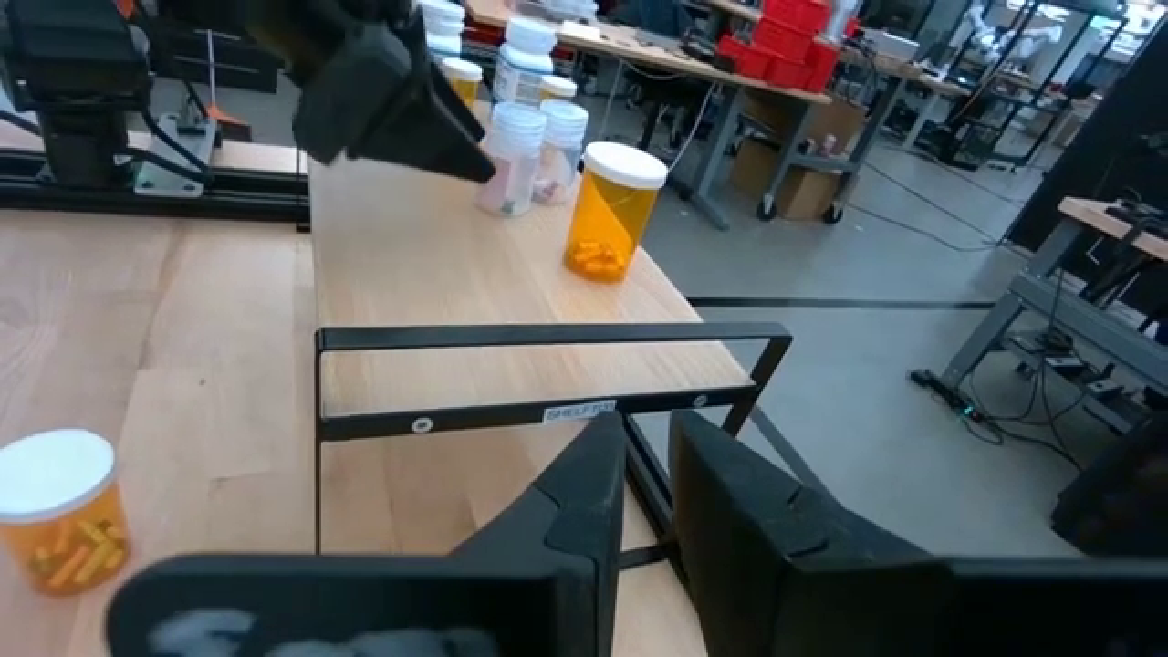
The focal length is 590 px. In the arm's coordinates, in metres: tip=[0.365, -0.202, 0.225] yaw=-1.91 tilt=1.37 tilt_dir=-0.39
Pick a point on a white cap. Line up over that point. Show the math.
White cap: at (59, 462)
Spot straight below the gripper: below the image
Offset right in the image ≈ -0.202 m
Offset up in the image ≈ 0.098 m
Image right, in the arm's axes = (cos(yaw), sin(yaw)) = (cos(-1.91), sin(-1.91)) = (-0.333, -0.943)
Image up, in the arm's axes = (-sin(yaw), cos(yaw)) = (0.943, -0.333)
Move = offset right × image right + offset up × image up = -0.202 × (-0.333, -0.943) + 0.098 × (0.943, -0.333) = (0.160, 0.158) m
New position = tip + move = (0.365, -0.202) + (0.160, 0.158) = (0.525, -0.044) m
Distance to move = √(0.160² + 0.158²) = 0.225 m
Lined up before the move (within 0.02 m)? 0.225 ≥ 0.02, so no
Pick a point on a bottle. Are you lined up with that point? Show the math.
Bottle: at (524, 53)
Spot straight below the gripper: below the image
Offset right in the image ≈ -0.063 m
Offset up in the image ≈ 0.431 m
Image right, in the arm's axes = (cos(yaw), sin(yaw)) = (cos(-1.91), sin(-1.91)) = (-0.333, -0.943)
Image up, in the arm's axes = (-sin(yaw), cos(yaw)) = (0.943, -0.333)
Move = offset right × image right + offset up × image up = -0.063 × (-0.333, -0.943) + 0.431 × (0.943, -0.333) = (0.427, -0.084) m
New position = tip + move = (0.365, -0.202) + (0.427, -0.084) = (0.792, -0.286) m
Distance to move = √(0.427² + (-0.084)²) = 0.435 m
Lined up (within 0.02 m)? 0.435 ≥ 0.02, so no
